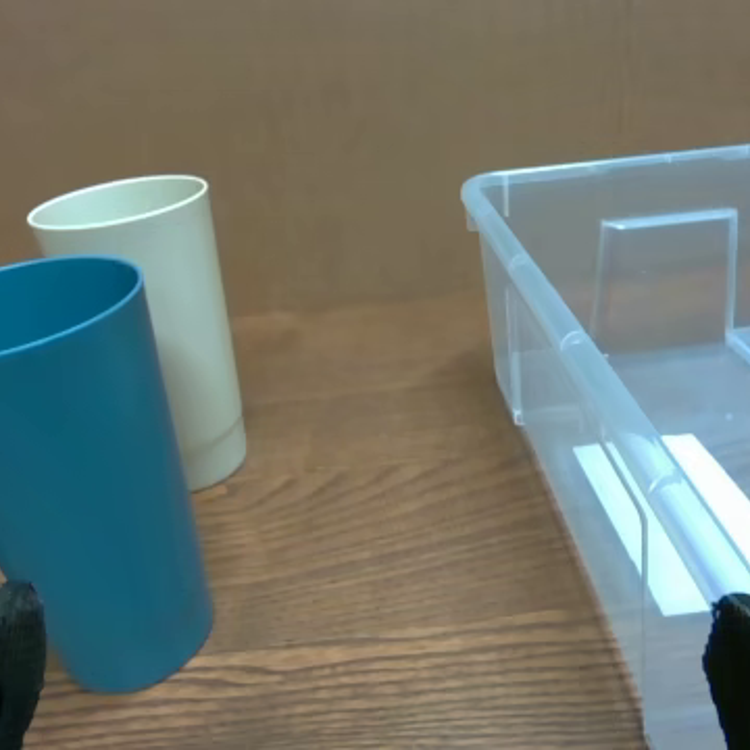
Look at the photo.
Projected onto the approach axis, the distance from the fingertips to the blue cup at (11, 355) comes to 0.111 metres.
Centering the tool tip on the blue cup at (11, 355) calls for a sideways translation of 0.109 metres to the left.
